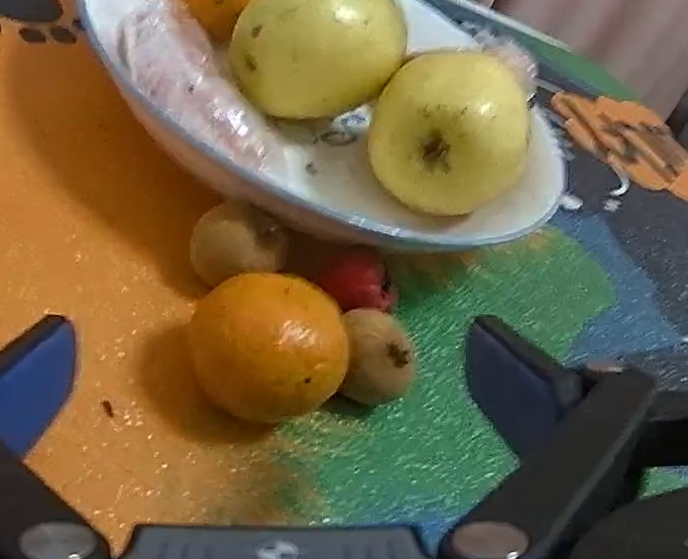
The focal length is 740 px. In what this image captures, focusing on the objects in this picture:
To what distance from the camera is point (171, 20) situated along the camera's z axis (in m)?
0.25

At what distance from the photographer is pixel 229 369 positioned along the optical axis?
17.5 centimetres

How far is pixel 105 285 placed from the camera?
0.655ft

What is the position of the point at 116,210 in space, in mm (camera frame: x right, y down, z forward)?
(-70, -20, 221)

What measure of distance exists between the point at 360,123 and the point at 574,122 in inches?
8.03

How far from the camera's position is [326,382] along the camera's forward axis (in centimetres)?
18.3

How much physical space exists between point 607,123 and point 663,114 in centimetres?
177.5

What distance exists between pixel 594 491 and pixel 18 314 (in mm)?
152

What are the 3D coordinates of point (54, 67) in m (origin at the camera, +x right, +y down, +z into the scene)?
(-0.108, -0.077, 0.252)

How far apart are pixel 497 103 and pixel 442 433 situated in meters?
0.11

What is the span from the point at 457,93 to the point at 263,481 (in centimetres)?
14.0

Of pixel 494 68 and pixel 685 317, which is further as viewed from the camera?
pixel 685 317

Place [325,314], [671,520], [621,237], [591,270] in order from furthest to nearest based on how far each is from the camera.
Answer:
[621,237]
[591,270]
[325,314]
[671,520]

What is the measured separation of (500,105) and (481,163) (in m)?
0.02

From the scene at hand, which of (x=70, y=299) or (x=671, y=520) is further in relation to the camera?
(x=70, y=299)

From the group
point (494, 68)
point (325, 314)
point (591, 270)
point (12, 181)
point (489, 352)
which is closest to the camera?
point (489, 352)

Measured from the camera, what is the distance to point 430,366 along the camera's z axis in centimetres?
23.8

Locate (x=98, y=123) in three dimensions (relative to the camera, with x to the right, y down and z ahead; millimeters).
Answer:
(-86, -53, 244)

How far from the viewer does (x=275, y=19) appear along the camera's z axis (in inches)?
9.55

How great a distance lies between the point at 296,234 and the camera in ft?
0.74

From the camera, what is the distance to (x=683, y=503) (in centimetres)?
6.8

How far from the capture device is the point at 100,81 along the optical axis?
26.0 cm
